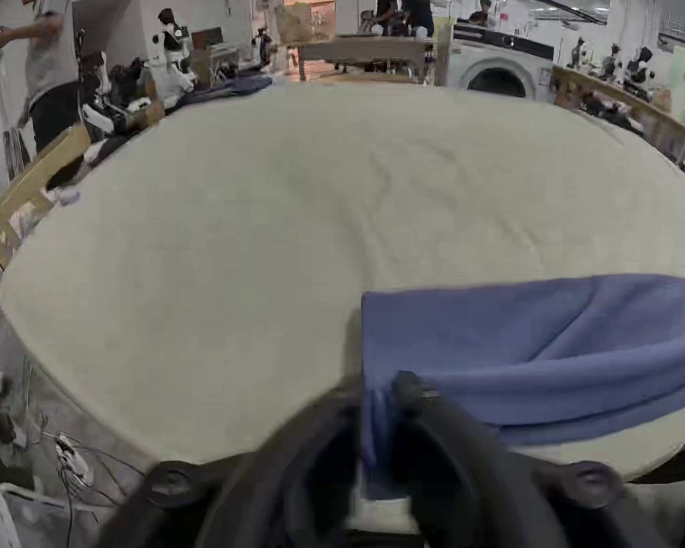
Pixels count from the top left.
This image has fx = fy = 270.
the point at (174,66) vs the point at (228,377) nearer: the point at (228,377)
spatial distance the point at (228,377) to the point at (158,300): 4.5 in
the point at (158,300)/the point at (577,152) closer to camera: the point at (158,300)
